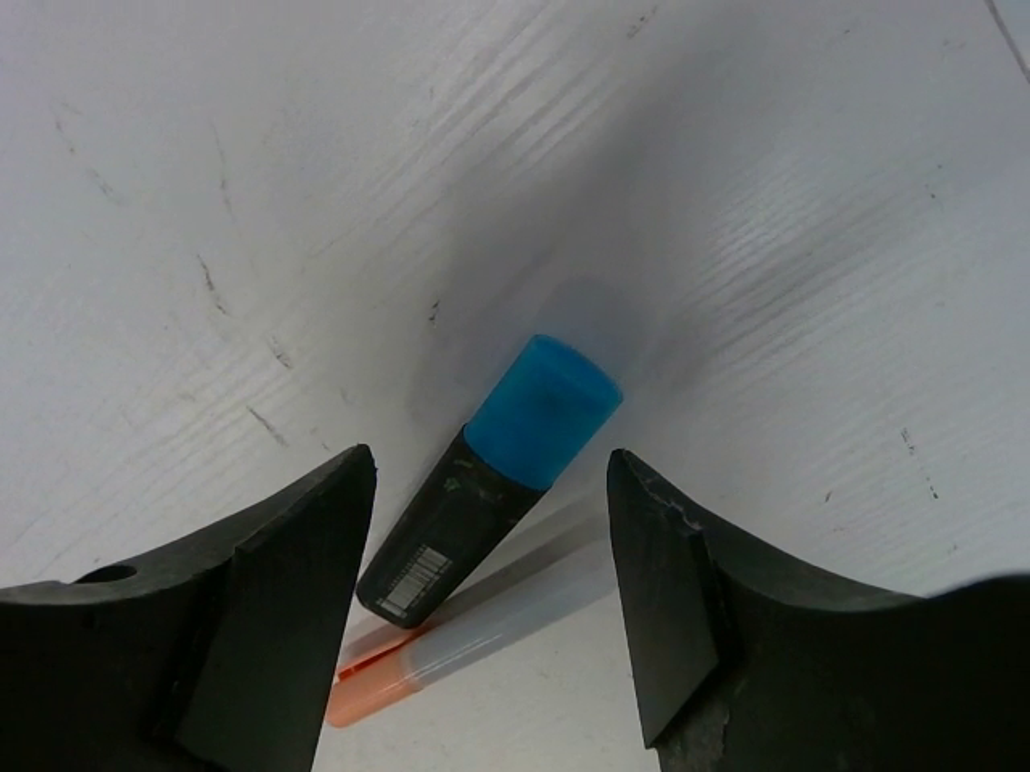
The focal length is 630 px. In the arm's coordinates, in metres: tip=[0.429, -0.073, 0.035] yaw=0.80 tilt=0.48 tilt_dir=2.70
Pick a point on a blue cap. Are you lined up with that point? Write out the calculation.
Blue cap: pixel (552, 398)
Going straight down, the gripper lands at: (493, 452)
Offset right in the picture ≈ 0.014 m
Offset up in the picture ≈ 0.016 m
Picture right, in the arm's axes = (cos(yaw), sin(yaw)) = (cos(0.80), sin(0.80)) = (0.697, 0.717)
Picture up, in the arm's axes = (-sin(yaw), cos(yaw)) = (-0.717, 0.697)
Move = offset right · picture right + offset up · picture up = 0.014 · (0.697, 0.717) + 0.016 · (-0.717, 0.697) = (-0.002, 0.021) m
Goal = tip + move = (0.429, -0.073) + (-0.002, 0.021) = (0.427, -0.052) m
Length of the move = √((-0.002)² + 0.021²) = 0.021 m
Lined up (within 0.02 m)? 0.021 ≥ 0.02, so no
